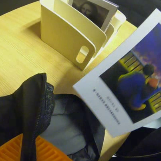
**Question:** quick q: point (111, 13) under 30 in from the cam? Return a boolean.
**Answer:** true

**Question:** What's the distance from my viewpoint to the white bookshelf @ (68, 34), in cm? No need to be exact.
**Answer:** around 36 cm

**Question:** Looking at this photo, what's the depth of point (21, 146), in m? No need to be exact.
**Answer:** around 0.09 m

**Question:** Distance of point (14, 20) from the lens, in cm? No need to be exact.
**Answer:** around 47 cm

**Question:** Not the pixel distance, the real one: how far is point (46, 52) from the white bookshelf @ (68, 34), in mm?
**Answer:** around 132 mm

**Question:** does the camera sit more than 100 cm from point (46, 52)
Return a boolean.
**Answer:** false

